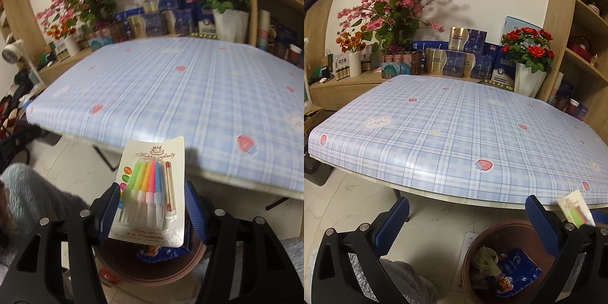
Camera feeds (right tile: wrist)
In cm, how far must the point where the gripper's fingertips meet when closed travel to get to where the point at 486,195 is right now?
9.3

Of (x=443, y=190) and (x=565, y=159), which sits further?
(x=565, y=159)

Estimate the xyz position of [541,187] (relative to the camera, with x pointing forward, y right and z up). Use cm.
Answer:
(21.4, 15.0, -6.3)

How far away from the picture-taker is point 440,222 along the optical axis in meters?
0.612

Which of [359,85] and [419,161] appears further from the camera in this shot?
[359,85]

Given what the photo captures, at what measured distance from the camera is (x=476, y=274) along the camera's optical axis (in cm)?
30.8

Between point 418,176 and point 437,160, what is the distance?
3.9 cm

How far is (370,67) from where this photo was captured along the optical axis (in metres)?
0.875

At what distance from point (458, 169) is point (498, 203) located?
0.283 feet

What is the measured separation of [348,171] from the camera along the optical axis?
0.738ft

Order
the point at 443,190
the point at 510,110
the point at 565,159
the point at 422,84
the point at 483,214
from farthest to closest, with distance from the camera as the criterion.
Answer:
the point at 483,214
the point at 422,84
the point at 510,110
the point at 565,159
the point at 443,190

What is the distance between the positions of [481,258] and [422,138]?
38.6 centimetres

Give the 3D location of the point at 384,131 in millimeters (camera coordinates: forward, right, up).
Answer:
(267, -147, 43)

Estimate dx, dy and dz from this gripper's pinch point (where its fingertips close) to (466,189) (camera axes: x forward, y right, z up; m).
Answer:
(0.081, 0.007, -0.019)

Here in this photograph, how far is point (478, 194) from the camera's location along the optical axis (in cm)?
20.9

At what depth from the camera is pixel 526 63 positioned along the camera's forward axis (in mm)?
508

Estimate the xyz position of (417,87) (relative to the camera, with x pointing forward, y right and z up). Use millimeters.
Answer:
(487, -147, 241)

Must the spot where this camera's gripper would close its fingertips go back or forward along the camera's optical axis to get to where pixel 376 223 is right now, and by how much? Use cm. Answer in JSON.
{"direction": "back", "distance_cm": 5.8}

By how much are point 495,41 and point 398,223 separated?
1.099m

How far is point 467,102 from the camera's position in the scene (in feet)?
1.398

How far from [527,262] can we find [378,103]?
62.8 cm

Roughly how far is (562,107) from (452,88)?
0.687m

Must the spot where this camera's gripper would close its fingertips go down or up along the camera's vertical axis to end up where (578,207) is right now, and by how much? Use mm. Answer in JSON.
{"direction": "down", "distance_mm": 52}

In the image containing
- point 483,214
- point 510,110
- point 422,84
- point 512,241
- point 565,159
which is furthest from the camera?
point 483,214

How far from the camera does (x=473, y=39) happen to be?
2.125 ft

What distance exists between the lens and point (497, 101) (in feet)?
1.557

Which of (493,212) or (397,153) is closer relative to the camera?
(397,153)
